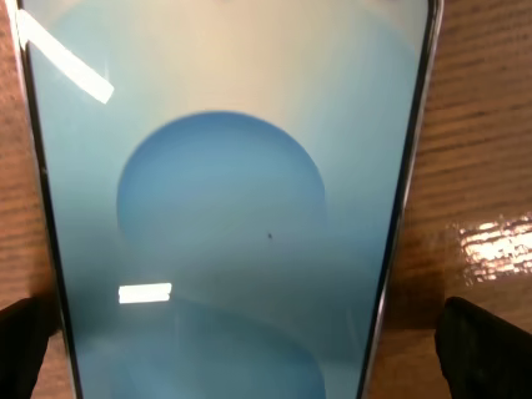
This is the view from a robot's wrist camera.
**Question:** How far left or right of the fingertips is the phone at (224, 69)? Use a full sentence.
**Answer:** Centering the tool tip on the phone calls for a sideways translation of 0.3 cm to the left.

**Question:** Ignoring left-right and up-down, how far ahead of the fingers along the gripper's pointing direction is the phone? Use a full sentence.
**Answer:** Measured along the approach axis, the fingertips are short of the phone by 0.5 cm.

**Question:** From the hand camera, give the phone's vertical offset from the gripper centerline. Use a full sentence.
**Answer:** The tool-frame vertical offset from the gripper line to the phone comes out to 5.7 cm up.

